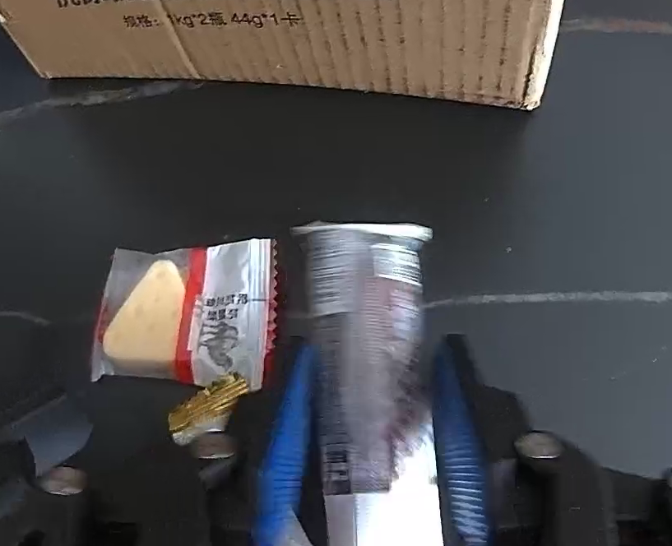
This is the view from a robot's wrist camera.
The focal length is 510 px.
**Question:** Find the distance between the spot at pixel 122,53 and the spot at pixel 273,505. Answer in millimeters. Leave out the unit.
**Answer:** 181

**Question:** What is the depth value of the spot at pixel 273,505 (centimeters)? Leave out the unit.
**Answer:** 7.6

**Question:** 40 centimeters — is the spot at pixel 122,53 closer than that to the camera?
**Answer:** Yes

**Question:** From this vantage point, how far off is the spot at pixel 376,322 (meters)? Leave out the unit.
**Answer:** 0.119

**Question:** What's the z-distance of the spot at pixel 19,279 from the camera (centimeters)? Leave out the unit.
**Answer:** 16.7

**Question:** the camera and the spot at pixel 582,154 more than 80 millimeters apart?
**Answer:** Yes

